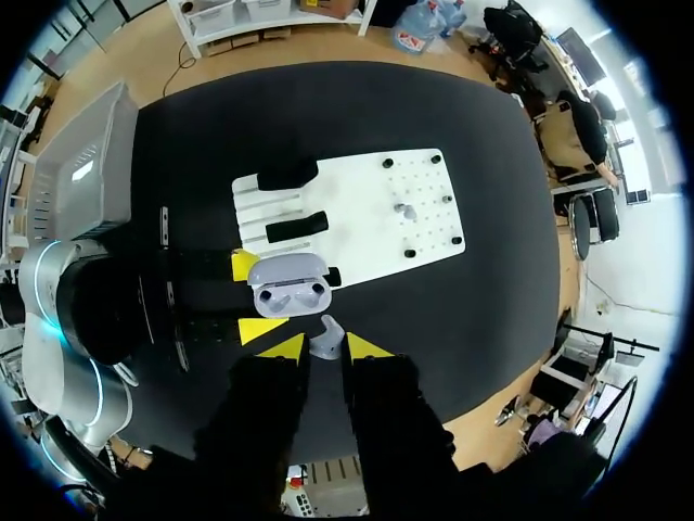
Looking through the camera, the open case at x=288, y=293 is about 140mm away.
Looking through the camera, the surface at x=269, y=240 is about 237mm away.
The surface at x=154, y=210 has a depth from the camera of 243mm.
